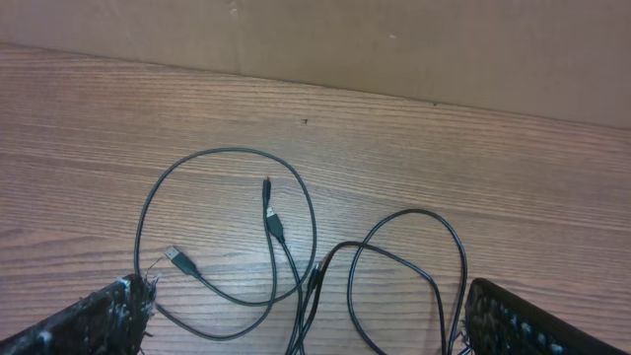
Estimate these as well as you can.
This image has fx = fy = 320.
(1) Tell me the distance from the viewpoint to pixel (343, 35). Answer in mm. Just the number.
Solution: 393
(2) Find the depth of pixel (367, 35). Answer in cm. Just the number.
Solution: 38.7
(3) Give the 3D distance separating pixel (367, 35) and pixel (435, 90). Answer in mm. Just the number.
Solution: 146
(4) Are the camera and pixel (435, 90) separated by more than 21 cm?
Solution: Yes
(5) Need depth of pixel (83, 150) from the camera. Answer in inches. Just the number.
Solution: 16.5
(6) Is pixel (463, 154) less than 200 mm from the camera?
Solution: No
